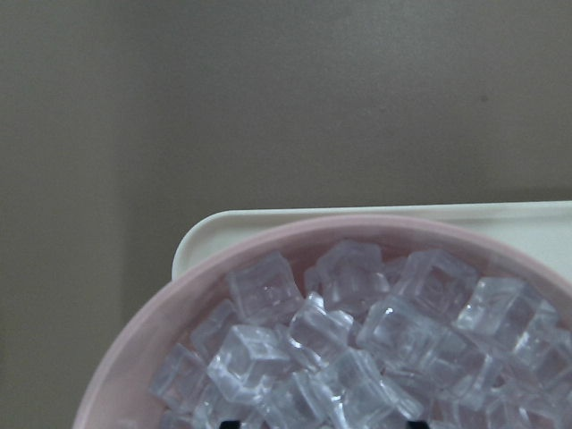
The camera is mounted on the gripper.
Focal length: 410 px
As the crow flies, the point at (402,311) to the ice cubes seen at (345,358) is 2.9 centimetres.
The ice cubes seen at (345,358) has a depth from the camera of 16.0 centimetres.
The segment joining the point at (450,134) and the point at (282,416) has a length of 16.6 centimetres.
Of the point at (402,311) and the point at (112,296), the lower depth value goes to the point at (402,311).
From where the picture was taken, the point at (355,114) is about 23.1 centimetres away.
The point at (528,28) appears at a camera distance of 22.3 centimetres.
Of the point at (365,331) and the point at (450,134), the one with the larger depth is the point at (450,134).
